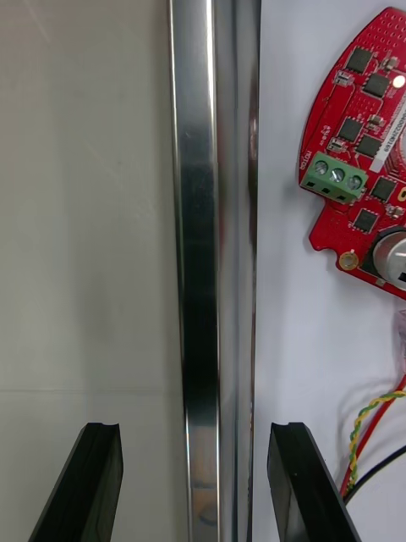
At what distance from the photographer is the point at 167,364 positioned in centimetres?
13.0

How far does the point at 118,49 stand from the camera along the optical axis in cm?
10.3

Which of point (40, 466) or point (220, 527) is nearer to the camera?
point (220, 527)

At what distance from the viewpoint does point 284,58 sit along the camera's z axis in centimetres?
9.9

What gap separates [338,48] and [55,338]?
0.137 m

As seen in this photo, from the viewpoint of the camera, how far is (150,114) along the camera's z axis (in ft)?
0.351

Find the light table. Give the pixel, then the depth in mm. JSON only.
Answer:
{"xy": [84, 211], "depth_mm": 116}

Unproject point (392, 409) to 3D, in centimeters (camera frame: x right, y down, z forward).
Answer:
(7.5, 5.3, 12.6)

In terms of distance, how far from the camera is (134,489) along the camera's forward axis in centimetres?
14.6

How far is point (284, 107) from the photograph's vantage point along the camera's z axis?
10.3 centimetres

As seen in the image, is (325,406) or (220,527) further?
(325,406)

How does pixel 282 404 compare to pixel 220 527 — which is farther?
pixel 282 404

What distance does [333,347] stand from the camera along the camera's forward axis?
0.398ft

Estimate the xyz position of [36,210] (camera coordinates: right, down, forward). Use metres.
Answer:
(-0.056, -0.021, 0.118)

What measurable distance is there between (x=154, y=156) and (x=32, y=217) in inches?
1.93

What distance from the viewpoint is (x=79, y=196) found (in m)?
0.115

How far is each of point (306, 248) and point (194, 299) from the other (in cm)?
4.8

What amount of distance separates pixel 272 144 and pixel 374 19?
4.2 cm
